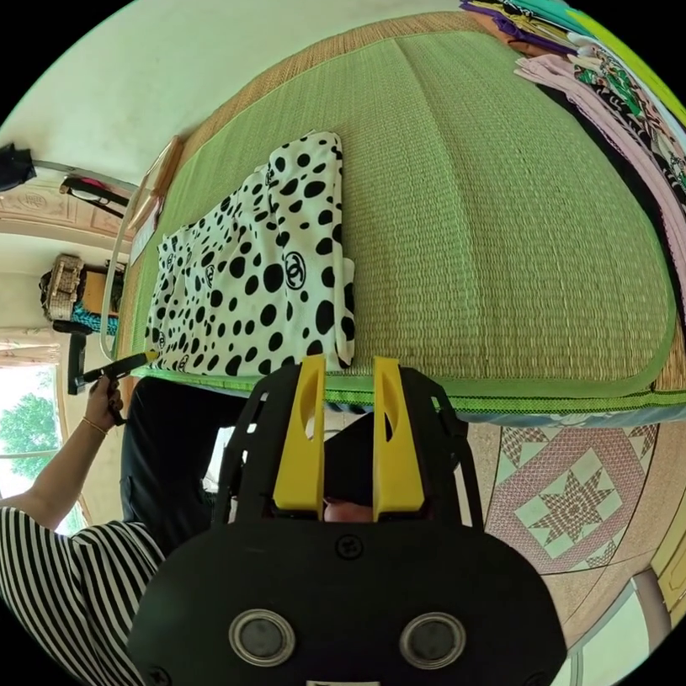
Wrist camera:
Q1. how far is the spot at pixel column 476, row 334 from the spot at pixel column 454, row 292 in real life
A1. About 4 centimetres.

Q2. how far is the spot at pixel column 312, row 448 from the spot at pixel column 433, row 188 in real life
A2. About 23 centimetres.

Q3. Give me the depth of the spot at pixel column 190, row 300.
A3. About 36 centimetres.

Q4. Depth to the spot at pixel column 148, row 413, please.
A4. About 39 centimetres.

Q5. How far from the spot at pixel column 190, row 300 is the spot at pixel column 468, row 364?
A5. About 42 centimetres.

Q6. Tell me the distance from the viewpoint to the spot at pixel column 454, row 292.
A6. About 17 centimetres.

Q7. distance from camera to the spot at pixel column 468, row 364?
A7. About 15 centimetres.

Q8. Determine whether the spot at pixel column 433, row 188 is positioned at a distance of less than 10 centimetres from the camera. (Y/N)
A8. N.

